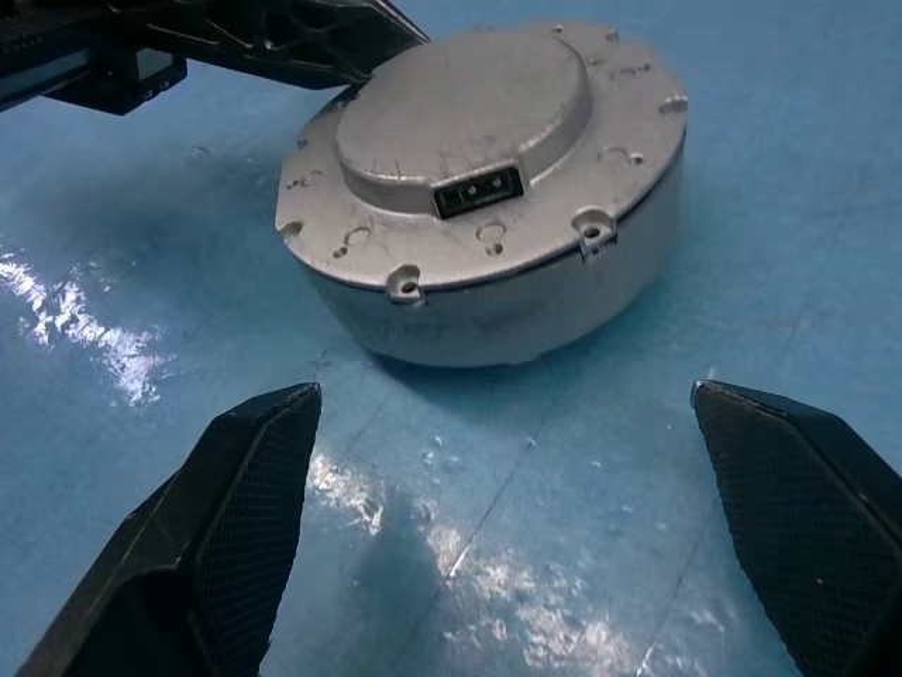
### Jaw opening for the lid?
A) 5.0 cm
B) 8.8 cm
B

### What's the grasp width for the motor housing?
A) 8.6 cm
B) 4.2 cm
A

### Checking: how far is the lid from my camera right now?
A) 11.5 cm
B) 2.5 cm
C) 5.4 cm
A

